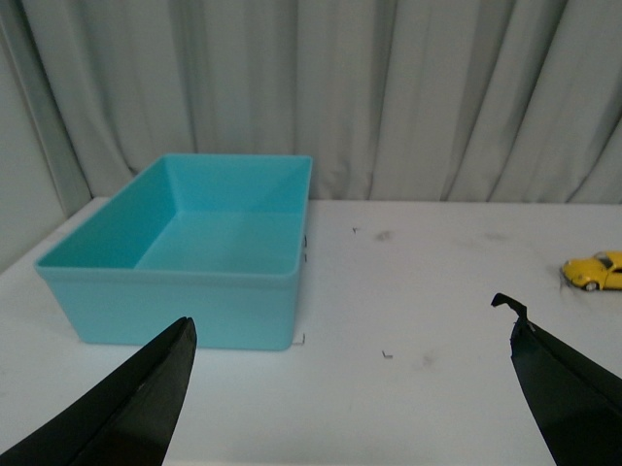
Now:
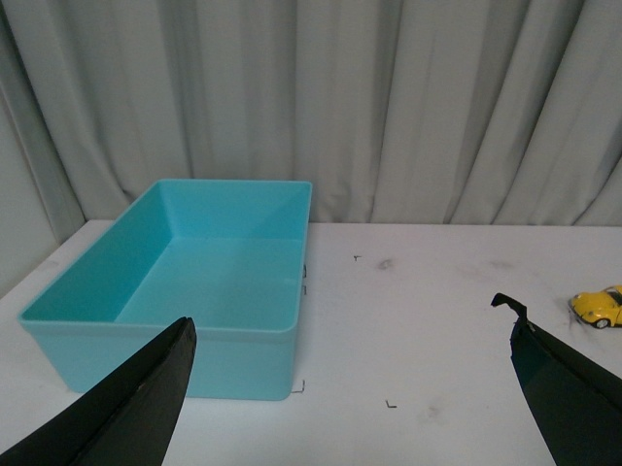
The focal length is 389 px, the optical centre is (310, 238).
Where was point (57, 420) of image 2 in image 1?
on the gripper
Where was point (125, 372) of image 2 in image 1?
on the gripper
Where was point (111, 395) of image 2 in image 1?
on the gripper
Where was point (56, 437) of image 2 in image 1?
on the gripper
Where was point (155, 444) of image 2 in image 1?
on the gripper
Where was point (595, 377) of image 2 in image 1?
on the gripper
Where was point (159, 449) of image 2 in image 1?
on the gripper
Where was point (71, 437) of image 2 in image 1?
on the gripper
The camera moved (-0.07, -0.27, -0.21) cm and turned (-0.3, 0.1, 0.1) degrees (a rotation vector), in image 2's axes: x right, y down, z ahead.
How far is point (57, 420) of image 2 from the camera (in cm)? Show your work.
Same point in image 1: it moves with the camera, so can't triangulate
Depth by eye: about 6.5 cm
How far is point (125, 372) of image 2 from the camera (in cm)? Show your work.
Same point in image 1: it moves with the camera, so can't triangulate
Depth by eye: about 7.7 cm
